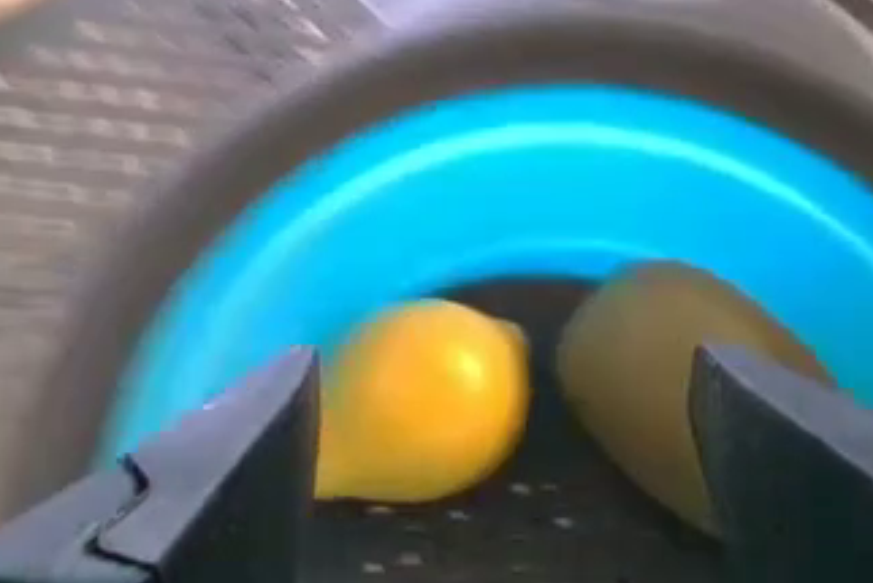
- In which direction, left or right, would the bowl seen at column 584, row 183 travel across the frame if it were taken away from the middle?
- Right
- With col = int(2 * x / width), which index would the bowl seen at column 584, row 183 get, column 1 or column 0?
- Column 1
